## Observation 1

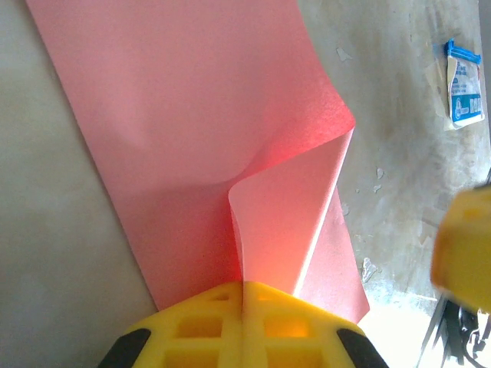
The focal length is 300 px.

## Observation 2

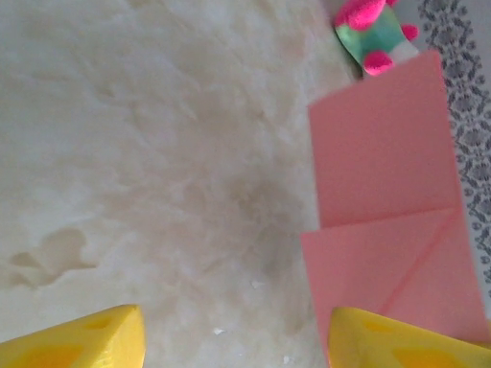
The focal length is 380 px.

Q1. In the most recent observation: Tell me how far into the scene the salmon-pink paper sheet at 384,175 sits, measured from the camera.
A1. Roughly 245 millimetres.

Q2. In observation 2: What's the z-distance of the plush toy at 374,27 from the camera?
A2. Roughly 475 millimetres.

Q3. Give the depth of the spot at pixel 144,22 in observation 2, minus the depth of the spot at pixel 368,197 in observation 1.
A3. 109 millimetres.

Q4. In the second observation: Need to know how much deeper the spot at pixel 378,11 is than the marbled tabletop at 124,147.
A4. Roughly 208 millimetres.

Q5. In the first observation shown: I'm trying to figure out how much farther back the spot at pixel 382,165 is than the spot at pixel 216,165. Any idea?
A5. Roughly 89 millimetres.

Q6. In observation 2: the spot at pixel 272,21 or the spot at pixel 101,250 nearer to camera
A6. The spot at pixel 101,250.

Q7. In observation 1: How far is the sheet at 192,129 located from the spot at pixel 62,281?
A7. Roughly 50 millimetres.

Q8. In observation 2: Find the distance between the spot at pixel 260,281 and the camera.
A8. Roughly 314 millimetres.

